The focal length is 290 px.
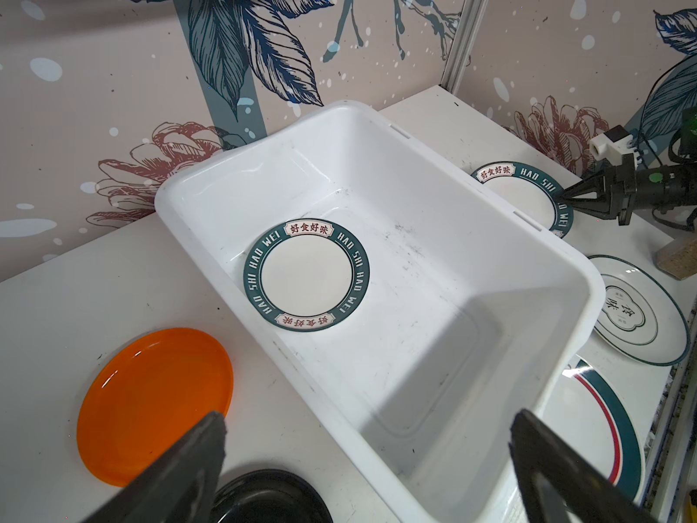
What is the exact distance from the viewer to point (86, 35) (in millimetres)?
342

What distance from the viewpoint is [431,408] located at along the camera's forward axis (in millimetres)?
366

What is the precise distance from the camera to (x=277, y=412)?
0.357m

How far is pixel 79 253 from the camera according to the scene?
451 millimetres

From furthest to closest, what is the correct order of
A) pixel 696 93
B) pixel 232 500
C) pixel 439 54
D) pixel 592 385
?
pixel 439 54
pixel 696 93
pixel 592 385
pixel 232 500

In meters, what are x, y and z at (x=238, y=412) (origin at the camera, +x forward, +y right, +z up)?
(0.355, -0.127, -0.164)

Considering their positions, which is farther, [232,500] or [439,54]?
[439,54]

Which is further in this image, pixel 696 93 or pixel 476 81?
pixel 476 81

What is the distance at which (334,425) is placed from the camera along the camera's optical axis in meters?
0.221

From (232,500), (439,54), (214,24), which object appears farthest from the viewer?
(439,54)

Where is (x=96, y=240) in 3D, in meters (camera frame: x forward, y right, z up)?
(0.463, -0.373, 0.030)

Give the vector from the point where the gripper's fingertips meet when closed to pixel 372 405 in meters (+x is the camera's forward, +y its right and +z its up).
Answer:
(0.269, 0.026, -0.117)

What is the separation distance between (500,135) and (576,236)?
295mm

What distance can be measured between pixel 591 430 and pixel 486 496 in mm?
266

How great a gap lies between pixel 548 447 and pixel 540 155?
76.7 centimetres

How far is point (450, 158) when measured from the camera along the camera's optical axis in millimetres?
629

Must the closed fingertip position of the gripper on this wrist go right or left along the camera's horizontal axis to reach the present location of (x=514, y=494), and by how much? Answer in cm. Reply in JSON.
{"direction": "right", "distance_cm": 11.6}

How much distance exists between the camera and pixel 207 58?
431 mm

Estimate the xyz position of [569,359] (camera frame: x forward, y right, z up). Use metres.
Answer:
(0.261, 0.205, -0.084)

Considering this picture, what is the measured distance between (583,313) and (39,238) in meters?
0.687

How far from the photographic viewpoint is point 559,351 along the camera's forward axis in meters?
0.271

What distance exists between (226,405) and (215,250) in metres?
0.191

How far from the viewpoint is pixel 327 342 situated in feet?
1.317

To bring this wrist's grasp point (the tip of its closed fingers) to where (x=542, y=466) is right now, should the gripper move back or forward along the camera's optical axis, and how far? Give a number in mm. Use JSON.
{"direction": "back", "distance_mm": 19}

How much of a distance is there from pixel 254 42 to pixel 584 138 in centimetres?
71.6

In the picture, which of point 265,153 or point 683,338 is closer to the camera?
point 265,153

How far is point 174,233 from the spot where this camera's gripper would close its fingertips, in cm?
28.3
